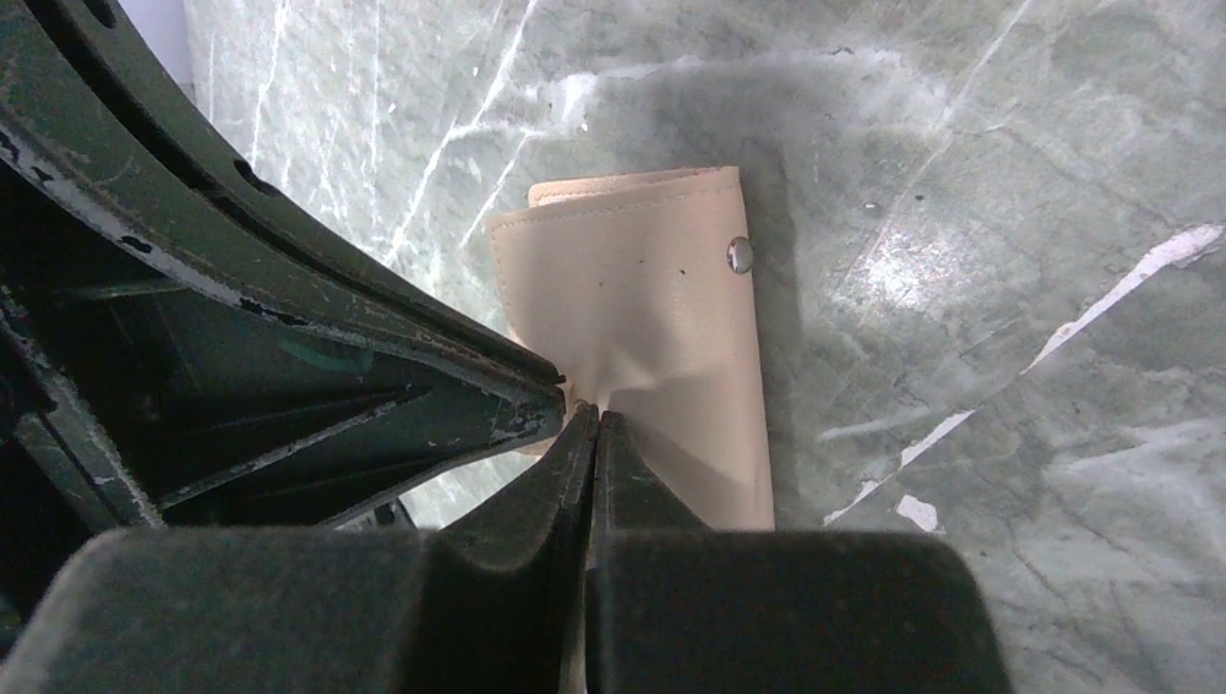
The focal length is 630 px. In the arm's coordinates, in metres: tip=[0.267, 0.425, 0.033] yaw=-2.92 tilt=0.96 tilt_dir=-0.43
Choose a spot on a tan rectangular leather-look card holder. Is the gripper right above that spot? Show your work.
Tan rectangular leather-look card holder: at (628, 300)
Where the gripper would land: (661, 399)
Offset right in the image: about 0.009 m (measured in the arm's xy plane; from this camera angle, the point appears left of the landing spot)
Offset up in the image: about 0.032 m
Image right, in the arm's axes = (cos(yaw), sin(yaw)) = (cos(-2.92), sin(-2.92)) = (-0.976, -0.220)
Image up, in the arm's axes = (-sin(yaw), cos(yaw)) = (0.220, -0.976)
Move = offset right * image right + offset up * image up = 0.009 * (-0.976, -0.220) + 0.032 * (0.220, -0.976) = (-0.002, -0.033) m
Goal = tip + move = (0.267, 0.425) + (-0.002, -0.033) = (0.265, 0.392) m
Distance to move = sqrt((-0.002)^2 + (-0.033)^2) = 0.033 m
Lined up (within 0.02 m)? 0.033 >= 0.02, so no
